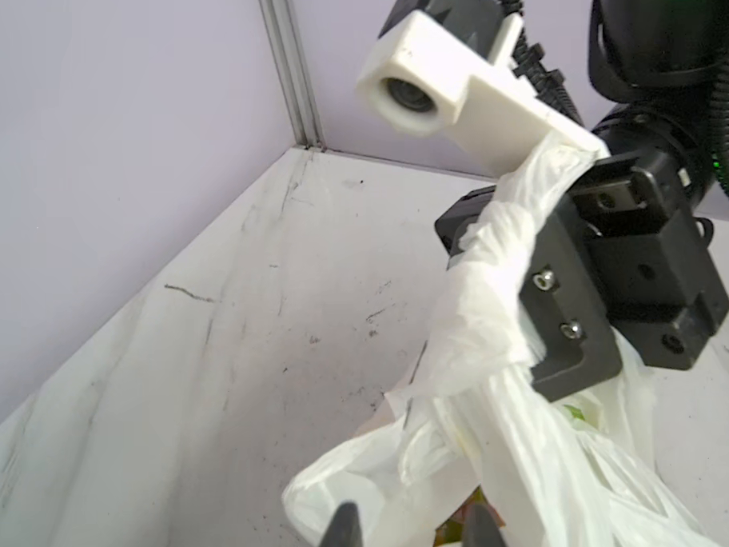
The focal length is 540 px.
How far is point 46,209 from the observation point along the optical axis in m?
0.532

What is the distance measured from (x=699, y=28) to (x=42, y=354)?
59.8 cm

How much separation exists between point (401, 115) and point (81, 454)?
0.426m

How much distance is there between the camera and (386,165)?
715mm

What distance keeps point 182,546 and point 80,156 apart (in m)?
0.350

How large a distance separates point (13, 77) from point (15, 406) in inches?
11.15

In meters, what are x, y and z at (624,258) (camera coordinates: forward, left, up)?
(0.175, -0.088, 0.005)

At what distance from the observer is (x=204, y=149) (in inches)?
26.68

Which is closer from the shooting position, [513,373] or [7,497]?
[513,373]

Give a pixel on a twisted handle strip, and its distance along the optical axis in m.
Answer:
[492, 270], 0.144 m

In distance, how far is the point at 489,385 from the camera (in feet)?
0.443

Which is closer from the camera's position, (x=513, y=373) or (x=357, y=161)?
(x=513, y=373)

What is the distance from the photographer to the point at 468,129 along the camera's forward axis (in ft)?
0.635

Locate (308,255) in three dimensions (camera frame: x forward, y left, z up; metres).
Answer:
(0.613, 0.060, 0.021)

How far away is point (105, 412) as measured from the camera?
508 mm

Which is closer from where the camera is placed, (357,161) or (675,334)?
(675,334)

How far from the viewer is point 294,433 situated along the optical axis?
1.500 ft

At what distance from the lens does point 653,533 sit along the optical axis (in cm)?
13.8
